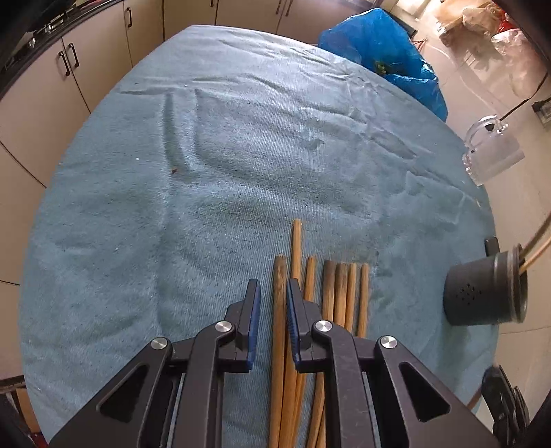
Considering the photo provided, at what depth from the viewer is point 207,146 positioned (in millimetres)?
154

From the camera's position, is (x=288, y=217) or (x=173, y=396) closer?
(x=173, y=396)

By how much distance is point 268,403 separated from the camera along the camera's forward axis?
0.110m

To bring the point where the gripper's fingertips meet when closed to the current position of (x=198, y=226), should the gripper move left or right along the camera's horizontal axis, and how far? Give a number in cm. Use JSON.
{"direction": "left", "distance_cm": 5.0}

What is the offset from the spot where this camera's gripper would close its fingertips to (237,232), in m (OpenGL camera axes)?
(-0.024, 0.033, -0.010)

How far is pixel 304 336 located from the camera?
0.076 meters

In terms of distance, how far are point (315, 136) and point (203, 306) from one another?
0.565ft

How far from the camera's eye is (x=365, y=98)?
0.237 metres

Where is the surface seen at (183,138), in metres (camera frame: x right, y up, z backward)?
(-0.074, 0.076, -0.151)

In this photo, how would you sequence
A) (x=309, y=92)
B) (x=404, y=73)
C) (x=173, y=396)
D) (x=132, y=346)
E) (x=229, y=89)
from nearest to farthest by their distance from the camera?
(x=173, y=396) → (x=132, y=346) → (x=229, y=89) → (x=309, y=92) → (x=404, y=73)

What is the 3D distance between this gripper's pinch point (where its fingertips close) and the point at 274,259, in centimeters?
1.9

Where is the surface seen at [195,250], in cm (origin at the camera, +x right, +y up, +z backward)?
(-5.0, -1.3, -13.0)

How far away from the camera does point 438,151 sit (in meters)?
0.259

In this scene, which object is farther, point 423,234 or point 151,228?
point 423,234

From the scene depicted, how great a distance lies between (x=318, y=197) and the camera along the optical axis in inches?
6.49

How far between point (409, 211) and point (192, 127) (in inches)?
8.94

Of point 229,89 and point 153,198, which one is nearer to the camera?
point 153,198

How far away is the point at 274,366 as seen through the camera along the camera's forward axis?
117 mm

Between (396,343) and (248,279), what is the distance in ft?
0.314

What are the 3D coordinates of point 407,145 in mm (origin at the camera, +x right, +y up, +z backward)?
(183, 116, -229)

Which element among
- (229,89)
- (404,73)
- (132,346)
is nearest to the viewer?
(132,346)

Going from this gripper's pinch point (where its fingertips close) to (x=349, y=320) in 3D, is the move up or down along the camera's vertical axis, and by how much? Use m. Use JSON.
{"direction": "down", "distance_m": 0.031}

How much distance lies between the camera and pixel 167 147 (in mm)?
146

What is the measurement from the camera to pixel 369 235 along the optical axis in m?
0.167

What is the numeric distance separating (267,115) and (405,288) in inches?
8.13

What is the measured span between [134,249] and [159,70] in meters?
0.215

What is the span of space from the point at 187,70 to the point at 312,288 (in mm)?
263
